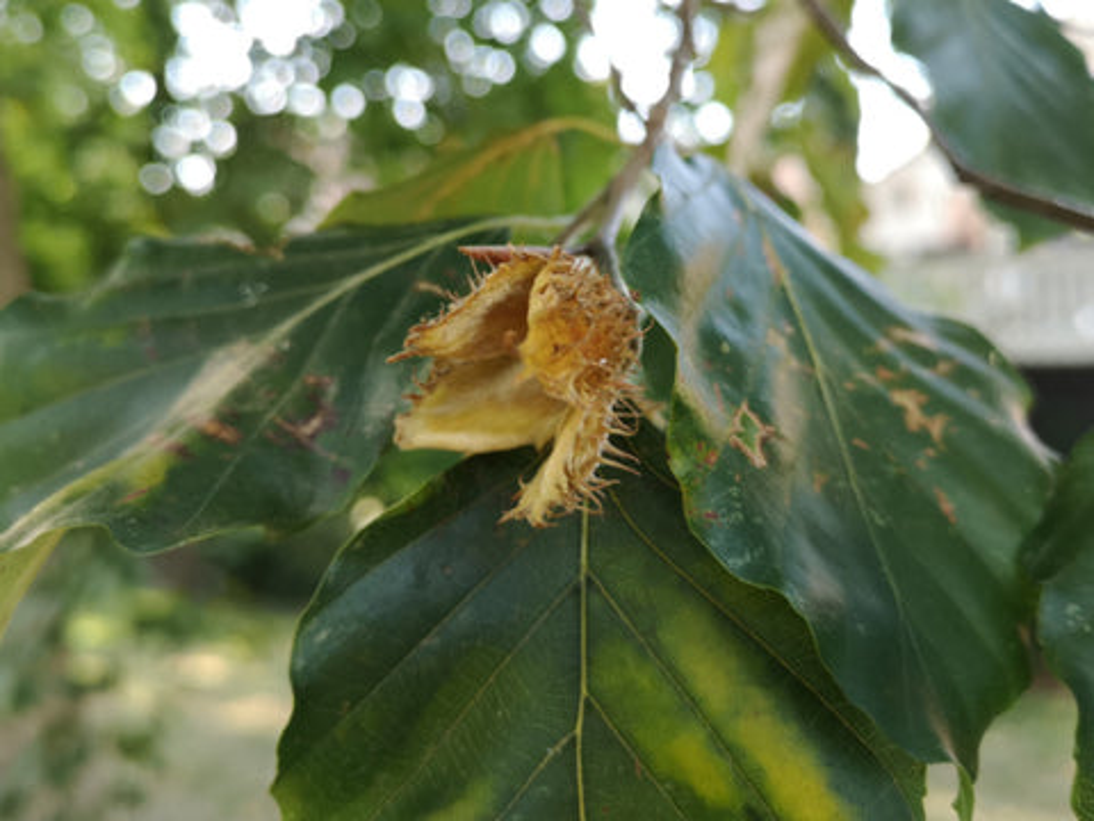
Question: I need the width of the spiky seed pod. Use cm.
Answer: 2.2 cm

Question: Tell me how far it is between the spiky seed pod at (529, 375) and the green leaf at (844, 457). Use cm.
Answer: 3.2 cm

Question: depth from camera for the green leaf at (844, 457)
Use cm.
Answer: 14.6 cm

